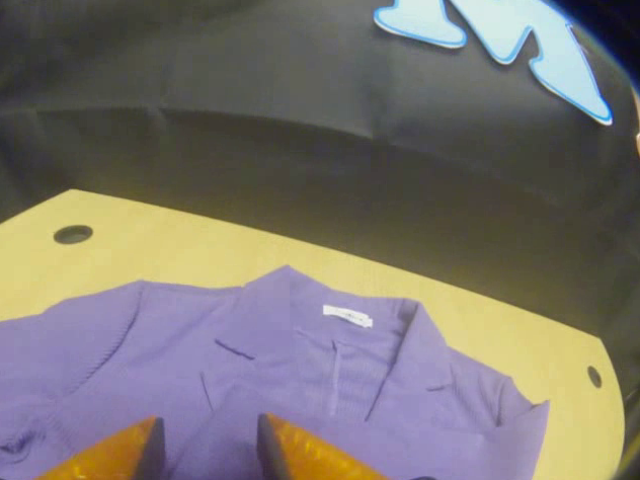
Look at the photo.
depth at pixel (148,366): 7.5in.
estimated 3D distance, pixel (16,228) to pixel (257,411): 17.0in.
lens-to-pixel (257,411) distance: 7.0in.
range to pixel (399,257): 17.9in.
